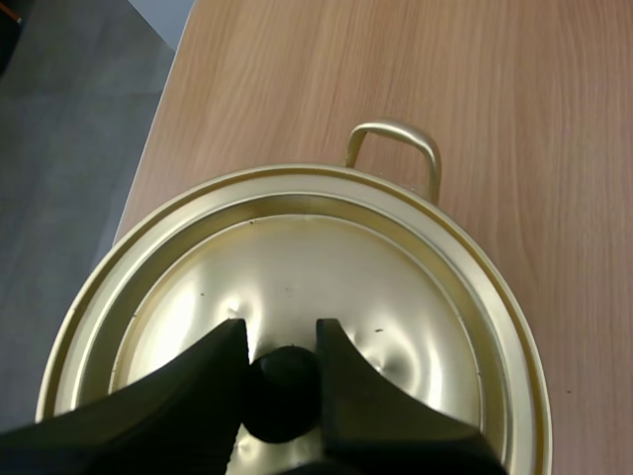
Question: Estimate the camera's range to the spot at 22,278.
Answer: 130 centimeters

Question: Out of the spot at 97,422 and the spot at 519,40, which is closer in?
Answer: the spot at 97,422

Question: From the viewpoint of this shot, is the spot at 50,138 under 320 centimeters away? True or false?
Answer: true

Question: So how far away from us is the spot at 167,173 in this picture?
Answer: 34 centimeters

Question: Which object, the spot at 393,453 or the spot at 191,149, has more distance to the camera?
Answer: the spot at 191,149

